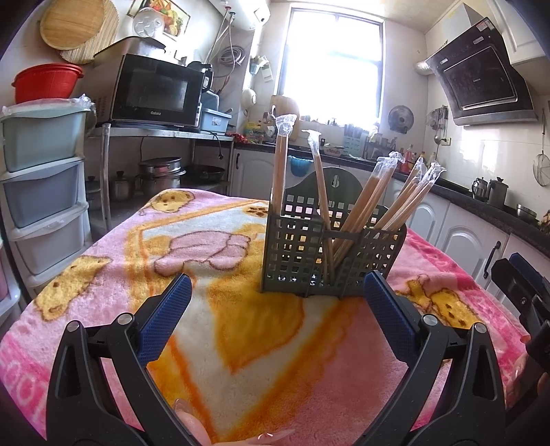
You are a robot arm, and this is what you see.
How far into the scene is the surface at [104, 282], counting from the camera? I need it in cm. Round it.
I'd estimate 20 cm.
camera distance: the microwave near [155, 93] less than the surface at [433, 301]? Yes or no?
no
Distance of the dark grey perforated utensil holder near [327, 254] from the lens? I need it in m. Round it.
Estimated at 0.25 m.
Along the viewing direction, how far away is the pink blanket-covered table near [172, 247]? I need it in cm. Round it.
The pink blanket-covered table near [172, 247] sits about 33 cm away.
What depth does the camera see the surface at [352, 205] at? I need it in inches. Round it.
Somewhere near 12 in.
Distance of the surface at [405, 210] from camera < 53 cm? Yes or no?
yes
